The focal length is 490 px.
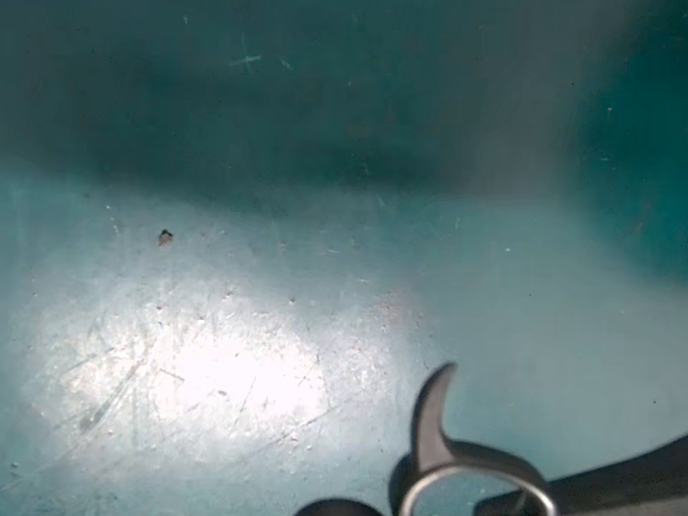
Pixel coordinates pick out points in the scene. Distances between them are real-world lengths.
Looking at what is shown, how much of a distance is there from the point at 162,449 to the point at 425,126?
0.453ft

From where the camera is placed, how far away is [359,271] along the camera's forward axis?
0.568 feet

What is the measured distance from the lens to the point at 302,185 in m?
0.156

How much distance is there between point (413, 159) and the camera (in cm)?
16.8

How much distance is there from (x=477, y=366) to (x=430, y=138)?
93 mm

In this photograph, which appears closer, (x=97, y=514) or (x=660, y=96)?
(x=97, y=514)

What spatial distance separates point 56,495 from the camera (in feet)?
0.510

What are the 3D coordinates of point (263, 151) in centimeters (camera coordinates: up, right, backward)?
(3.0, -2.5, -14.8)

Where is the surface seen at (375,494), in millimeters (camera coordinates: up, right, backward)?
(-97, 13, -210)

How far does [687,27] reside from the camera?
0.632 ft

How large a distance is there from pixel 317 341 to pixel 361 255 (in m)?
0.033

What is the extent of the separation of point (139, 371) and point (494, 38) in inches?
6.02

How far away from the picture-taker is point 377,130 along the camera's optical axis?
16.0cm

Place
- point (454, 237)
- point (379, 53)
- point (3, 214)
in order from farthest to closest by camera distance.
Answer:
point (454, 237), point (379, 53), point (3, 214)

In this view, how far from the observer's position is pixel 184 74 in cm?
13.4

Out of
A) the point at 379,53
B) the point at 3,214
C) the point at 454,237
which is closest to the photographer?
the point at 3,214

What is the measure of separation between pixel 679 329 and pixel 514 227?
11.6cm

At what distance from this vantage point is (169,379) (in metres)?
0.158

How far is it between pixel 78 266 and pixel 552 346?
0.622ft

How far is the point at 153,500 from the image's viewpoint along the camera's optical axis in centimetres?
17.0

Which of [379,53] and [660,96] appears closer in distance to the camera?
[379,53]

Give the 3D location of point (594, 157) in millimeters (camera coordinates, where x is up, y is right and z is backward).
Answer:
(34, 91, -196)

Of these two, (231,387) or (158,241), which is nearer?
(158,241)
